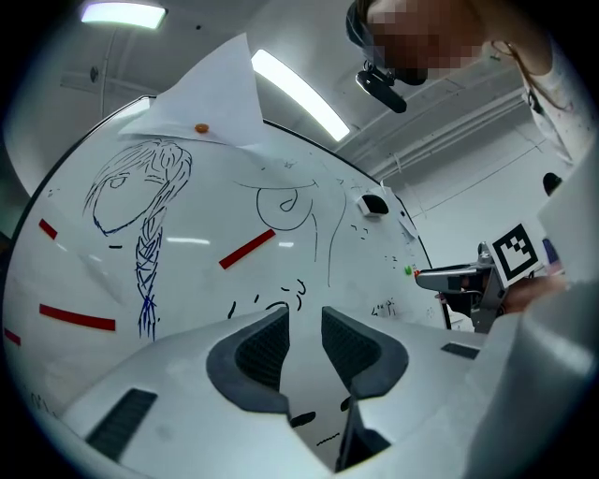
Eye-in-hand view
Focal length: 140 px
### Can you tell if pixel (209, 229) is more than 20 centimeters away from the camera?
Nope

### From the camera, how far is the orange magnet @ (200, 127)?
19.9 centimeters.

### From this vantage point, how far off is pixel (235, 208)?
Maybe 17.5 centimeters.

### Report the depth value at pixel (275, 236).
About 18.8 centimeters from the camera.

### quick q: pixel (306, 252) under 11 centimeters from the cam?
Nope

